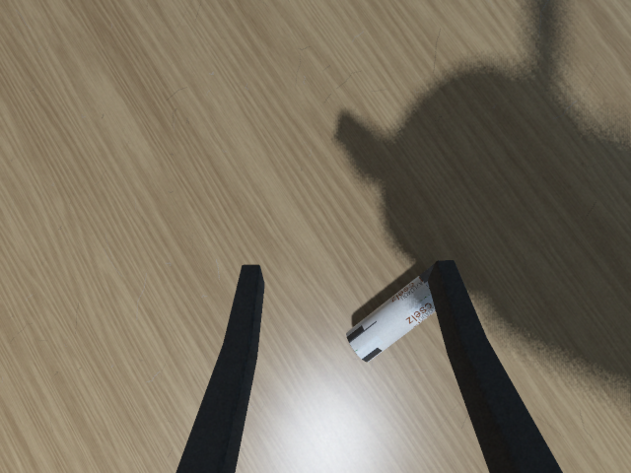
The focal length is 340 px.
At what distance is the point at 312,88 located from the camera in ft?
0.703

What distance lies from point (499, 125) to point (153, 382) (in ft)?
0.941

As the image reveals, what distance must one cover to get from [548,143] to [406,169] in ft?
0.253

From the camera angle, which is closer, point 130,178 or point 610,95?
point 610,95

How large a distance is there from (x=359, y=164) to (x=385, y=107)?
0.037 m

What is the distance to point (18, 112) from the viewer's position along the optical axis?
267mm

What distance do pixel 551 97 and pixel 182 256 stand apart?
0.248 meters

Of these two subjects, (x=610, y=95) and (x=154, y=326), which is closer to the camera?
(x=610, y=95)

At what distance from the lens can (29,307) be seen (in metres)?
0.269

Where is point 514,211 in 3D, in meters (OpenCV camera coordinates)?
(0.113, -0.014, 0.191)

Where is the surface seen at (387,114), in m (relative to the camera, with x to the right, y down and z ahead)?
(0.044, -0.074, 0.204)

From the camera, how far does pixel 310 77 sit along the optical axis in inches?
8.44

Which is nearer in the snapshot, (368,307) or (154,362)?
(368,307)

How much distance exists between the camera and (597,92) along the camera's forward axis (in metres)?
0.180

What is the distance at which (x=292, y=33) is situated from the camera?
0.709 ft

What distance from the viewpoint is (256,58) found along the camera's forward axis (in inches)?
8.74

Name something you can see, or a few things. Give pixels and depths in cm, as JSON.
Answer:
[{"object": "battery", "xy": [392, 318], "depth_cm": 18.7}]

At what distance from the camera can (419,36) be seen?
19.9 centimetres
